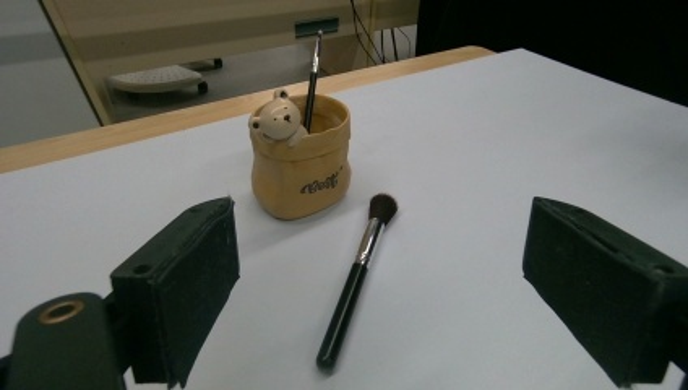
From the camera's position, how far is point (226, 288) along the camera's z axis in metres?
0.090

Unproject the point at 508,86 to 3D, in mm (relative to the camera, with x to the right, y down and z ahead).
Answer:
(239, -157, 512)

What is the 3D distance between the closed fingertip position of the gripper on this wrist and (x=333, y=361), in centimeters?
12.3

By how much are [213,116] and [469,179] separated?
332mm

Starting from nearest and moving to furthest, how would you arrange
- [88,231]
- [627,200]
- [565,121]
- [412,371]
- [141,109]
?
[412,371] → [88,231] → [627,200] → [565,121] → [141,109]

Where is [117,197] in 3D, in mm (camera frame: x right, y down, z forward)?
(-201, 2, 310)

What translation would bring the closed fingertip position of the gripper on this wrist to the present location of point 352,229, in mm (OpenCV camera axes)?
(-3, 21, 173)

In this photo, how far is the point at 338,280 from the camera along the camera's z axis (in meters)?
0.249

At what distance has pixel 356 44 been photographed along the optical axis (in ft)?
5.688

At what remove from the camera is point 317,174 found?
27.0cm

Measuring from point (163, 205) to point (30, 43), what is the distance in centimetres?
117.3

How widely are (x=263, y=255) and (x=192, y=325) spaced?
0.195 meters

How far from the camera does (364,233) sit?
0.926 feet

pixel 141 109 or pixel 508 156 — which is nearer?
pixel 508 156

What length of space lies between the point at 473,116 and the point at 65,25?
4.226 feet

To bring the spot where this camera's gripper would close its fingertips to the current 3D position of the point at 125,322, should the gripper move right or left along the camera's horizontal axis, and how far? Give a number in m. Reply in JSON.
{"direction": "left", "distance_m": 0.048}

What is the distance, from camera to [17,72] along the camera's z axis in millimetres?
1067

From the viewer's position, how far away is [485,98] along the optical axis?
482 mm

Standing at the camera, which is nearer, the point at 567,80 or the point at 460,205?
the point at 460,205

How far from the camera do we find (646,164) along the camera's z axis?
1.211 ft

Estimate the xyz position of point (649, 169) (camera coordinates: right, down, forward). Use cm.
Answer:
(31.6, -2.6, 36.2)

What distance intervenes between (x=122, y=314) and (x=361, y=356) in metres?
0.171

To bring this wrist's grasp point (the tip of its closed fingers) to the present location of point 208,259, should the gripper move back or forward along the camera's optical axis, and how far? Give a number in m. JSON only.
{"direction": "back", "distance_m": 0.033}

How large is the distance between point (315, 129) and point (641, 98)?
0.485 metres

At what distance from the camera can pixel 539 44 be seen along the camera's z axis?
45.80 inches

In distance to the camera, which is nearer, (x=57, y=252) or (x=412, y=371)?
(x=412, y=371)

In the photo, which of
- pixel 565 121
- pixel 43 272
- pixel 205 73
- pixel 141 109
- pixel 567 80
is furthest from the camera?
pixel 205 73
